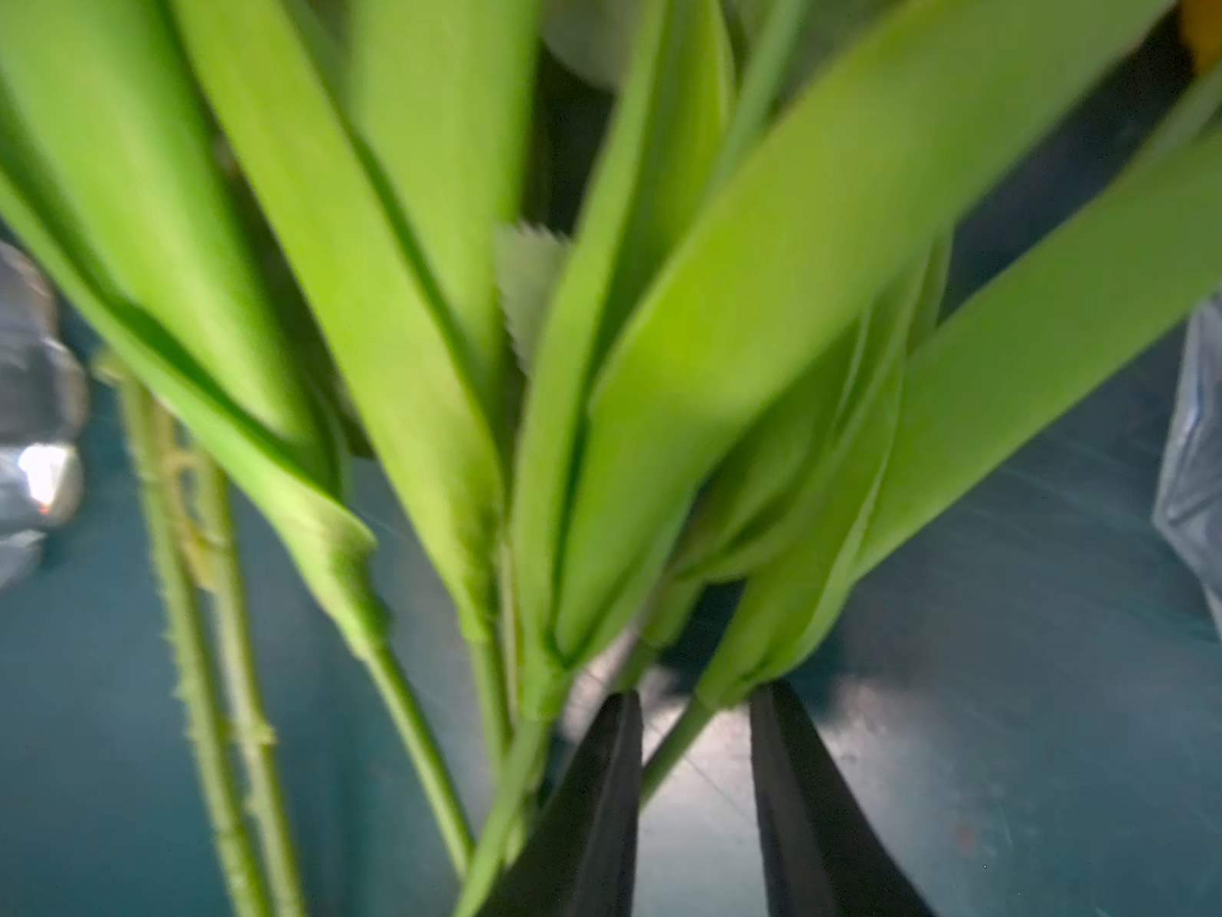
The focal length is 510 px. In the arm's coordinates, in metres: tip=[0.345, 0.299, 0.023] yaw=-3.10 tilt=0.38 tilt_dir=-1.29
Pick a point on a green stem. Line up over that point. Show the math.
Green stem: pixel (189, 646)
Going straight down, the gripper lands at: (690, 721)
Error right in the image ≈ -0.112 m
Error up in the image ≈ 0.004 m
Image right, in the arm's axes = (cos(yaw), sin(yaw)) = (cos(-3.10), sin(-3.10)) = (-0.999, -0.042)
Image up, in the arm's axes = (-sin(yaw), cos(yaw)) = (0.042, -0.999)
Move = error right × image right + error up × image up = -0.112 × (-0.999, -0.042) + 0.004 × (0.042, -0.999) = (0.112, 0.001) m
Target = tip + move = (0.345, 0.299) + (0.112, 0.001) = (0.457, 0.300) m
Length of the move = √(0.112² + 0.001²) = 0.112 m
Already lined up (within 0.02 m)? 0.112 ≥ 0.02, so no
